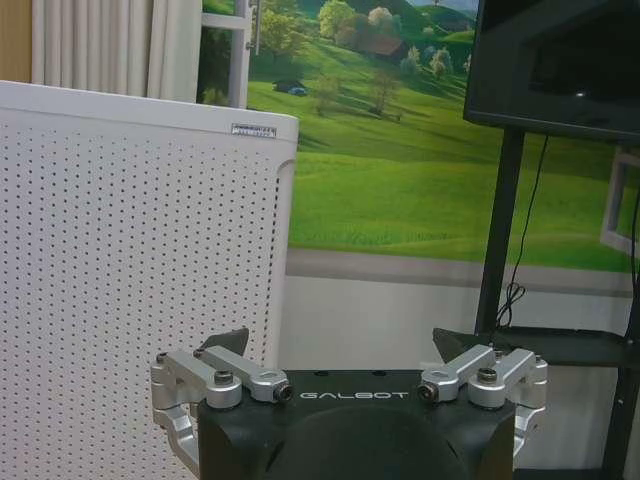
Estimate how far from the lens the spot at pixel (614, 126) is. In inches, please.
approx. 38.4 in
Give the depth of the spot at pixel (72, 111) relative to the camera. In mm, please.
approx. 595 mm
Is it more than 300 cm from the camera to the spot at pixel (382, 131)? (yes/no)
no
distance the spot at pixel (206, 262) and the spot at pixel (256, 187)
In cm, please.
approx. 14.9 cm
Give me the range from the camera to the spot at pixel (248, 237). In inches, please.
approx. 25.6 in
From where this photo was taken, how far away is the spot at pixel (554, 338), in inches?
approx. 46.1 in
